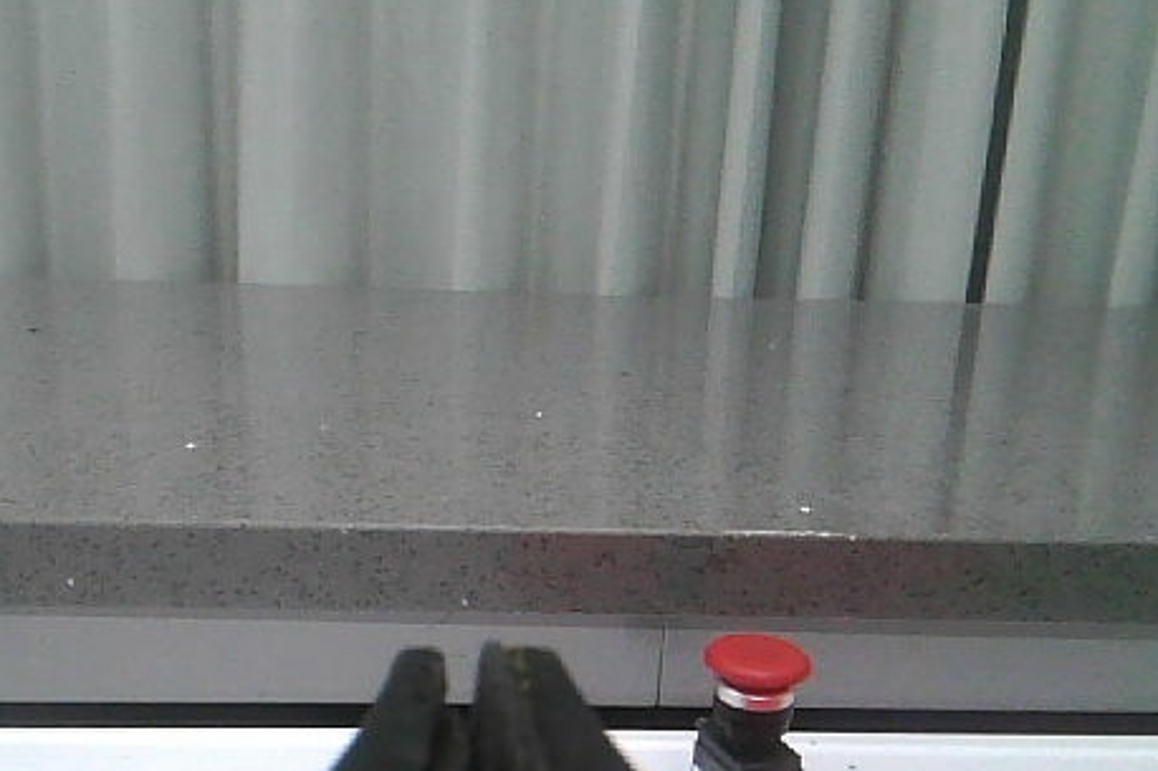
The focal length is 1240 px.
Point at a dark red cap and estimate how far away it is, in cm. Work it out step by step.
Location: (752, 663)
Edge pixels: (706, 664), (810, 664)
Size in the image = 810 - 706 = 104 px
Actual size: about 3.8 cm
Distance from the camera = focal length * actual size / size in the image = 1240 * 3.8 / 104 = 45.3 cm
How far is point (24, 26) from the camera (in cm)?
106.5
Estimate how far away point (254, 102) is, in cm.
105.7
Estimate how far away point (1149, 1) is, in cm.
109.5
